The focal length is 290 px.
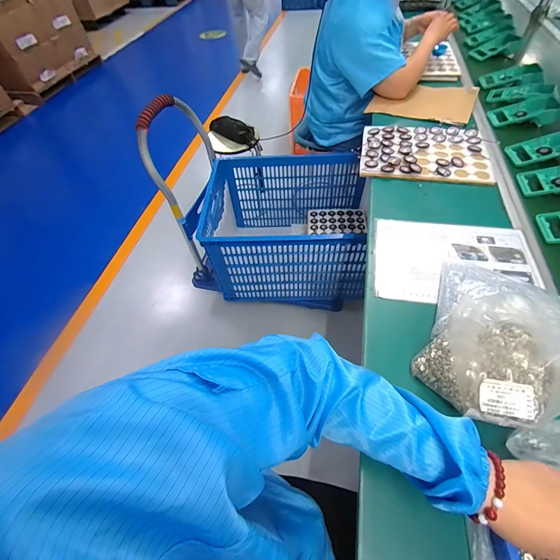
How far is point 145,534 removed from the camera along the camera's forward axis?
162mm

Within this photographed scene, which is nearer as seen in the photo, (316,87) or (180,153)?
(316,87)

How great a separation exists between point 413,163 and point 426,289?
1.245ft

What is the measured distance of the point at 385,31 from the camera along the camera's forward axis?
995 mm

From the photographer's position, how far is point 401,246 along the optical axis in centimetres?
61.2

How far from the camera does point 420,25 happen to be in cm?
105.3

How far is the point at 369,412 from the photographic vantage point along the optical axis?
308 millimetres

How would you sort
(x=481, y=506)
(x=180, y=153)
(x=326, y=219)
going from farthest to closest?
1. (x=180, y=153)
2. (x=326, y=219)
3. (x=481, y=506)

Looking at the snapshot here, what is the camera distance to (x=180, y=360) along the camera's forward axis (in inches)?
10.87

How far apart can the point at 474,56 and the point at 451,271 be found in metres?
1.12

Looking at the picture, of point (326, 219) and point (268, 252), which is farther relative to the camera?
point (326, 219)

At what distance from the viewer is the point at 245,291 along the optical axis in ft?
3.91

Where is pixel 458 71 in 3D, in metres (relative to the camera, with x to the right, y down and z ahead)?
(0.638, -0.748, 1.031)

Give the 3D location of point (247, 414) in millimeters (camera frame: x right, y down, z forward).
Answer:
(-27, 112, 240)

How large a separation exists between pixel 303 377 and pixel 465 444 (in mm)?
164

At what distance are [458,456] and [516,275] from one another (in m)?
0.44

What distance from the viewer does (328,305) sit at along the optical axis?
4.106ft

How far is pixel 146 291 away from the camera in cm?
150.8

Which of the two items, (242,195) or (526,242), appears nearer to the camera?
(526,242)

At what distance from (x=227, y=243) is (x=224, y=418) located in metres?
0.79

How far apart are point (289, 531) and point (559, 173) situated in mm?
924

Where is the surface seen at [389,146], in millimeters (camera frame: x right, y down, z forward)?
(306, -373, 807)

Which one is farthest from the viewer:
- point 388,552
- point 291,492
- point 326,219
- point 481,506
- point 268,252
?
point 326,219
